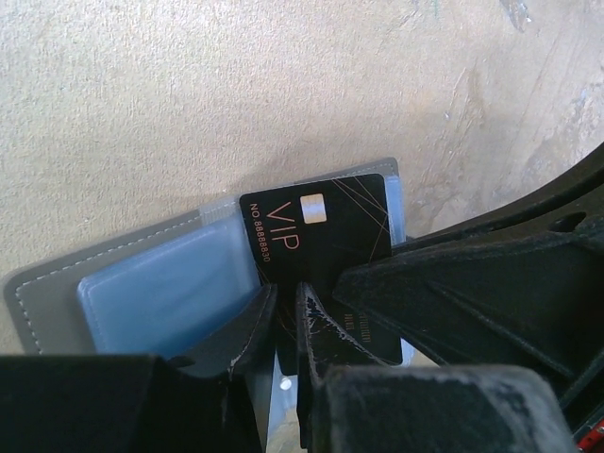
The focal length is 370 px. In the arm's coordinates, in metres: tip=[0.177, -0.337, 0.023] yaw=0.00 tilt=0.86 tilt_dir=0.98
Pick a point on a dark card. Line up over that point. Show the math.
Dark card: pixel (313, 230)
Where the gripper would land: (273, 284)
Error right in the picture ≈ 0.006 m
Error up in the picture ≈ 0.026 m
Picture right, in the arm's axes = (cos(yaw), sin(yaw)) = (cos(0.00), sin(0.00)) = (1.000, 0.000)
Picture up, in the arm's axes = (-sin(yaw), cos(yaw)) = (0.000, 1.000)
Move = error right × picture right + error up × picture up = 0.006 × (1.000, 0.000) + 0.026 × (0.000, 1.000) = (0.006, 0.026) m
Target = tip + move = (0.177, -0.337) + (0.006, 0.026) = (0.183, -0.311) m
Length of the move = √(0.006² + 0.026²) = 0.027 m
Already lined up (within 0.02 m)? 0.027 ≥ 0.02, so no
